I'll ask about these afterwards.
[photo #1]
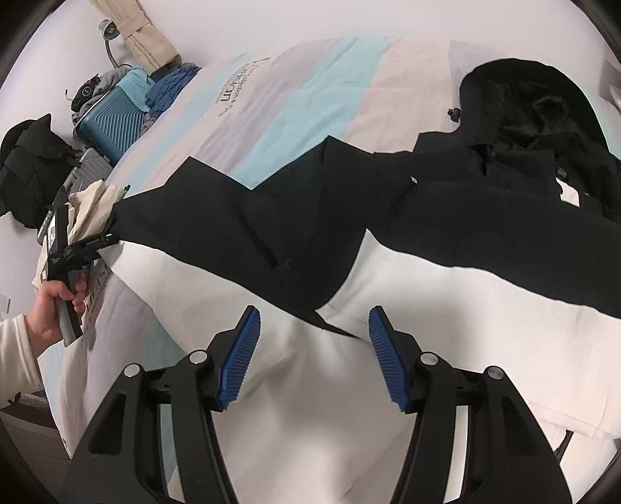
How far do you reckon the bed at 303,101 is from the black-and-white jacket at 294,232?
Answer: 295 mm
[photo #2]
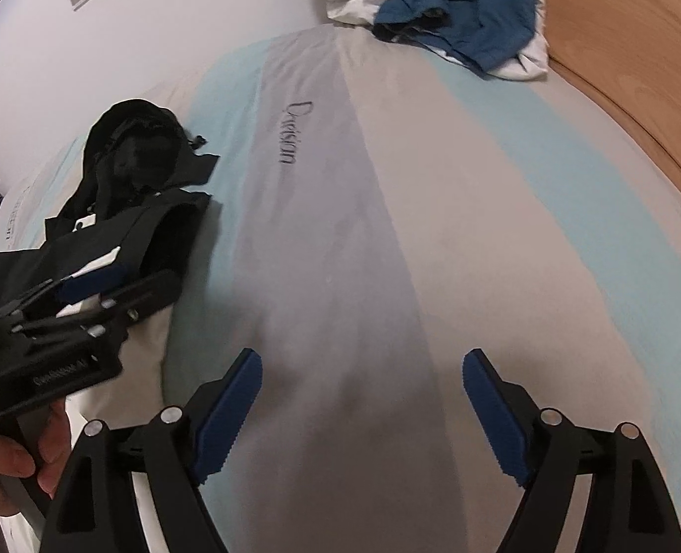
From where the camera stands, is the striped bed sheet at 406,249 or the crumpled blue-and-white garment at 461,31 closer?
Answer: the striped bed sheet
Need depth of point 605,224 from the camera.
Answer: 222 mm
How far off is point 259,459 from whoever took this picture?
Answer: 181 mm
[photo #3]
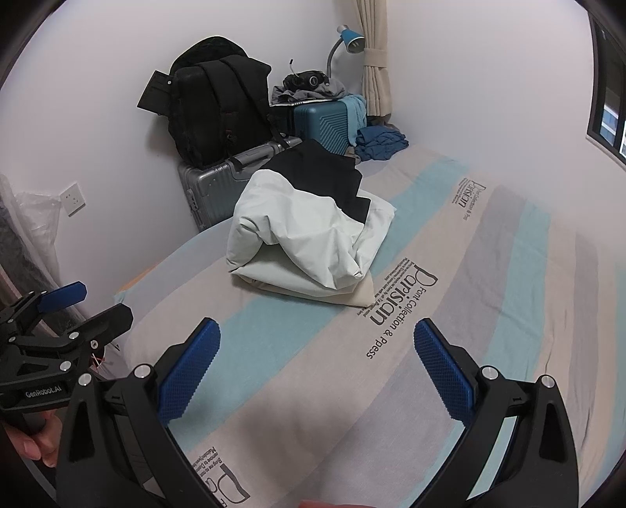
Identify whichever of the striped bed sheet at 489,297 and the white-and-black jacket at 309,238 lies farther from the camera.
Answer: the striped bed sheet
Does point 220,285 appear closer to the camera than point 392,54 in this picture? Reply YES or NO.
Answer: YES
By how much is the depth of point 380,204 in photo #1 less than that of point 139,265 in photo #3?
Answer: 574 mm
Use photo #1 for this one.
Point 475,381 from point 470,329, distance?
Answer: 123 mm
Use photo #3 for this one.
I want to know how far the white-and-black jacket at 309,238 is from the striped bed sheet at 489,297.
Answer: 416 mm
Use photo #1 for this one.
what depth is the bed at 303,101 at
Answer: 380 mm
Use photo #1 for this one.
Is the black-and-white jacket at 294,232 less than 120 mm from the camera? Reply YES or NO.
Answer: NO
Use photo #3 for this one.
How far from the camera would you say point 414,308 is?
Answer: 429 mm
